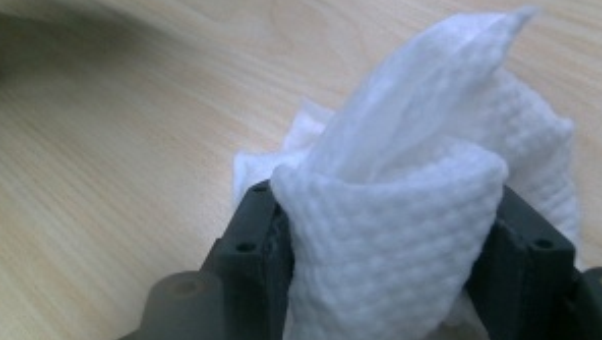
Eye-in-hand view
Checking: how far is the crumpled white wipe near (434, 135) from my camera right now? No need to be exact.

Roughly 83 mm from the viewpoint.

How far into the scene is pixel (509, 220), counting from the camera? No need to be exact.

The camera is 72 mm from pixel (509, 220).

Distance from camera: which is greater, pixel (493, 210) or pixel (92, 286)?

It's pixel (92, 286).

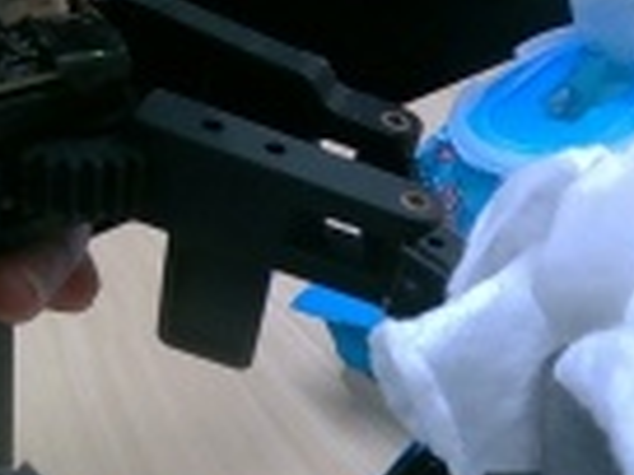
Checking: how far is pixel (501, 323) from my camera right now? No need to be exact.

Roughly 100 mm from the viewpoint.

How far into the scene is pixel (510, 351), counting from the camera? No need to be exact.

The camera is 98 mm from pixel (510, 351).

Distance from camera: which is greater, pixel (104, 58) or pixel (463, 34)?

It's pixel (463, 34).

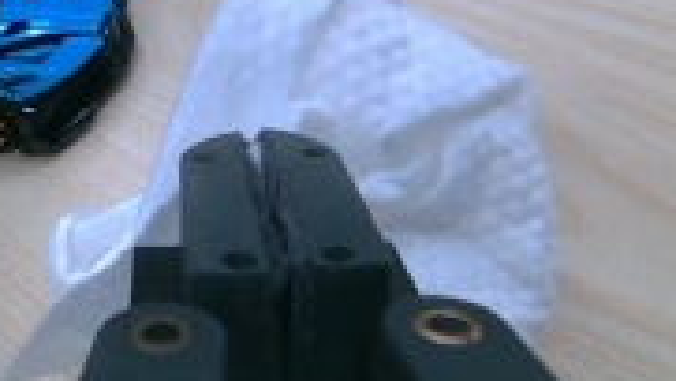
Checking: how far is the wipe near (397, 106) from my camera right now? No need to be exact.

Roughly 158 mm from the viewpoint.

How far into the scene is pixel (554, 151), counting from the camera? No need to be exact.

The camera is 189 mm from pixel (554, 151).

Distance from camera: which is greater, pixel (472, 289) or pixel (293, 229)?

It's pixel (472, 289).

